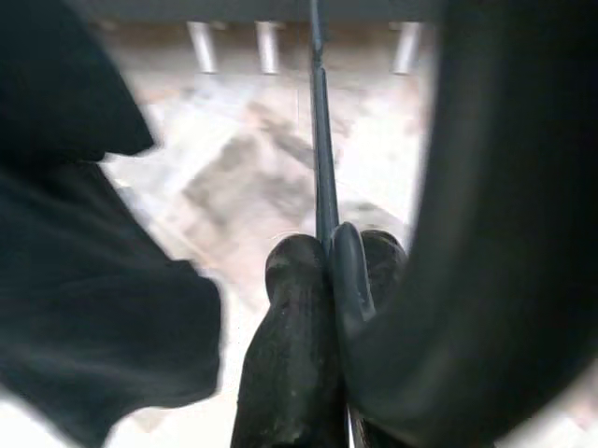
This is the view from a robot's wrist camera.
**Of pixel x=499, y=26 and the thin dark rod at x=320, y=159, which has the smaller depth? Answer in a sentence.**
Pixel x=499, y=26 is closer to the camera.

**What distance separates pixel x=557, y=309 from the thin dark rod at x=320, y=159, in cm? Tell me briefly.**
8.2 centimeters

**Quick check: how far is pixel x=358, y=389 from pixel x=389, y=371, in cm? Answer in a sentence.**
I'd say 0.7 centimeters.

